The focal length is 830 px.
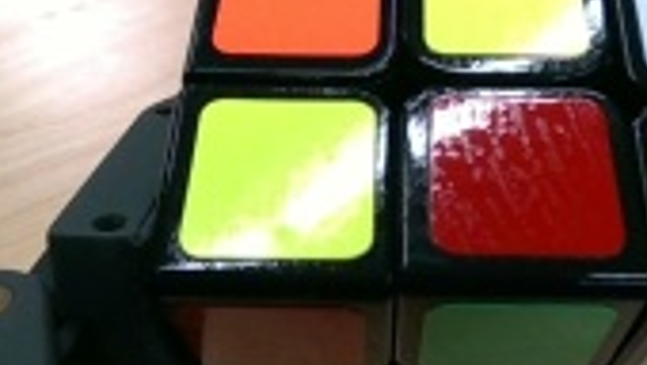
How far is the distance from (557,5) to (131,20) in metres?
0.25

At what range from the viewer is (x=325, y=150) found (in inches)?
2.45

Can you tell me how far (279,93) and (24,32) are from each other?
0.26 metres

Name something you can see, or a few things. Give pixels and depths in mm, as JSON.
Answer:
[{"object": "puzzle cube", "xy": [523, 115], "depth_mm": 62}]

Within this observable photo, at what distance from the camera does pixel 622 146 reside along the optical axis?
60 millimetres

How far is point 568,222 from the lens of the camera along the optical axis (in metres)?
0.06

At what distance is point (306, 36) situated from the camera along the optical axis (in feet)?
0.22

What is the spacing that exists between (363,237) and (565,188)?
0.01 m

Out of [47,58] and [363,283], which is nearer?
[363,283]

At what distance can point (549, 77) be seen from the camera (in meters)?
0.06

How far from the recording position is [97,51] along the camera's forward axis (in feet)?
0.95

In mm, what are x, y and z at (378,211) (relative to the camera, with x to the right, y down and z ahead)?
(4, 2, 60)

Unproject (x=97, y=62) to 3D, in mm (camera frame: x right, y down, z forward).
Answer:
(-76, -41, 285)

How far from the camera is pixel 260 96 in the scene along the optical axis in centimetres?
6.5

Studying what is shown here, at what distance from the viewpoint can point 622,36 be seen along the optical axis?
6.4cm

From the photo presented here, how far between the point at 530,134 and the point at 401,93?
0.035ft

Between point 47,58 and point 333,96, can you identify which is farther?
point 47,58
